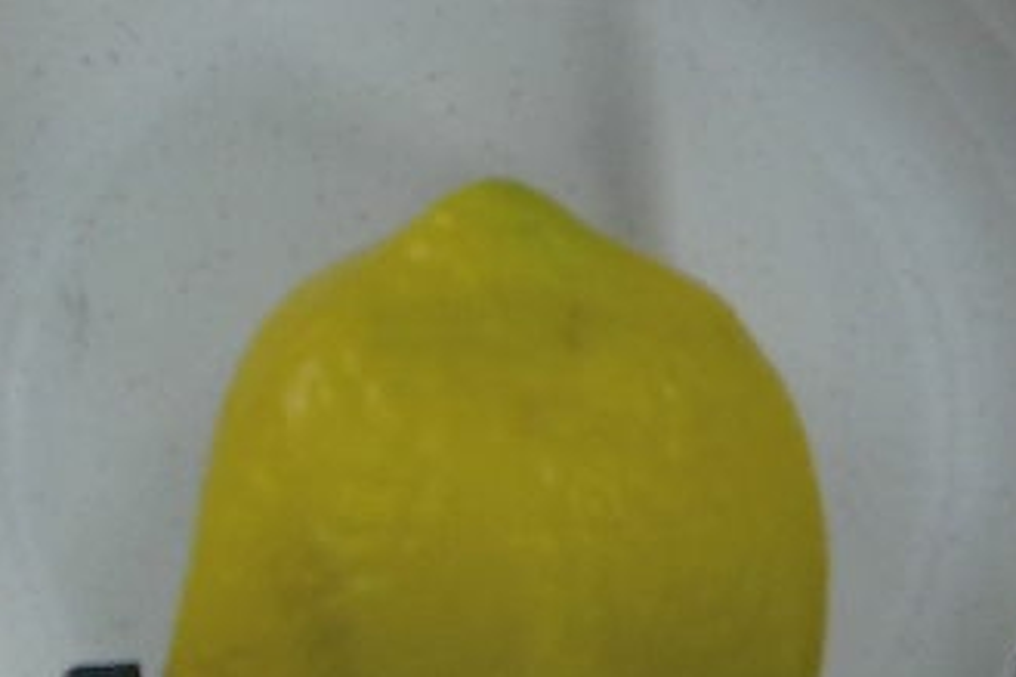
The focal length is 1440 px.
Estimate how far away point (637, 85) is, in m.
0.17
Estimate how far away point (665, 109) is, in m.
0.17
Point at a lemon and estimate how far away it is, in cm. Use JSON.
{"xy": [498, 647], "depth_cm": 11.7}
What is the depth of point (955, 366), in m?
0.17
